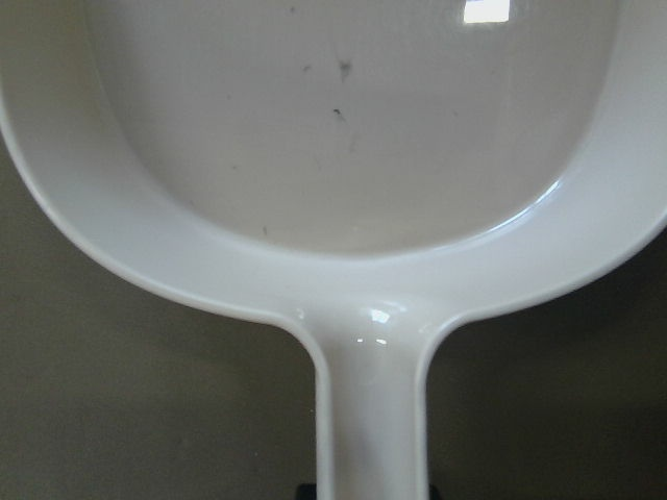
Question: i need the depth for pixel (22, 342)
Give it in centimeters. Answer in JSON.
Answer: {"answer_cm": 20}

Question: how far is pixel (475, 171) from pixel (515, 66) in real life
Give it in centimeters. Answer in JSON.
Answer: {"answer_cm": 4}

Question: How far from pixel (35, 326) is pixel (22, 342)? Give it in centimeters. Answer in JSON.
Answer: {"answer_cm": 1}

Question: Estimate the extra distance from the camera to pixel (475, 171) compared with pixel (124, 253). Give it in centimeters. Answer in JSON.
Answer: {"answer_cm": 3}

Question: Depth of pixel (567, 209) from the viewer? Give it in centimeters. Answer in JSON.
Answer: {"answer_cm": 17}

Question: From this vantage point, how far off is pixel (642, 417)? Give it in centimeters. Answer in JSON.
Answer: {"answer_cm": 21}

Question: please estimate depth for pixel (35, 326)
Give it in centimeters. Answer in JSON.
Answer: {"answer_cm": 20}

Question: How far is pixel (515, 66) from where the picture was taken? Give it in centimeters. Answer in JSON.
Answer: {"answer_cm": 18}

